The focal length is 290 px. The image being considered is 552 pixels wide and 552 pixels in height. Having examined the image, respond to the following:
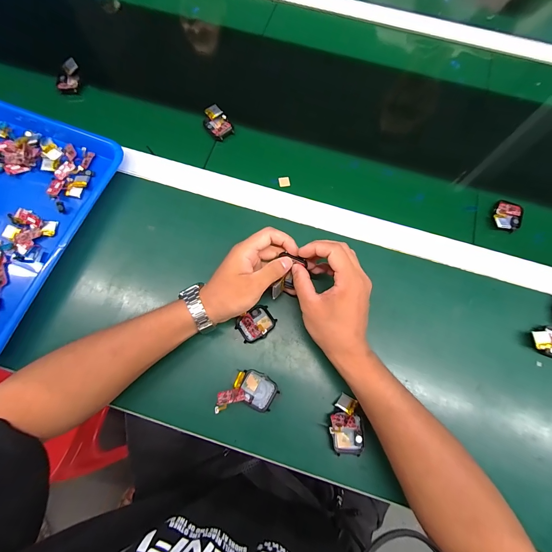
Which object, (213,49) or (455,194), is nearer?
(455,194)

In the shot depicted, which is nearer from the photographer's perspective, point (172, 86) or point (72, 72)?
point (72, 72)

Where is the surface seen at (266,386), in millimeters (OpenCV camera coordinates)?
(-11, 134, 353)

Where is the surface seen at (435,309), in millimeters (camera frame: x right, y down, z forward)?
(211, 45, 385)

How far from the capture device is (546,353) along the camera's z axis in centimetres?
36.3

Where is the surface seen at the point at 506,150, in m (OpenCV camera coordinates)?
(0.543, -0.296, 0.683)

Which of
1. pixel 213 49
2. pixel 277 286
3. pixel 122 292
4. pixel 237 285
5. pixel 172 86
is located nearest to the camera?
pixel 237 285

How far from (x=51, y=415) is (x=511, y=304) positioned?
55.3 cm

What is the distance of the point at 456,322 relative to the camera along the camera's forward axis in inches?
15.01

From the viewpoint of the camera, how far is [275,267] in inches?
13.11

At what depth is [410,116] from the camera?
99.4 centimetres

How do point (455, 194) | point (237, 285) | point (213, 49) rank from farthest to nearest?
1. point (213, 49)
2. point (455, 194)
3. point (237, 285)

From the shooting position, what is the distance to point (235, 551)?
0.894 ft

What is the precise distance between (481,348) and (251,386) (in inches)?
11.69

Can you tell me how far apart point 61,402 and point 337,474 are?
0.30 metres

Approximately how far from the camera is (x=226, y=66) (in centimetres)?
111.6

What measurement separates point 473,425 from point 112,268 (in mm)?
493

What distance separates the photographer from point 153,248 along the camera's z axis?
0.40 m

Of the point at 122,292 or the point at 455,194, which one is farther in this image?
the point at 455,194

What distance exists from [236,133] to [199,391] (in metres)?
0.38

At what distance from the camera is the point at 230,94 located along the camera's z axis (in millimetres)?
1198

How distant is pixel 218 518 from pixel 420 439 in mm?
221

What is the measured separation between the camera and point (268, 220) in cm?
42.0
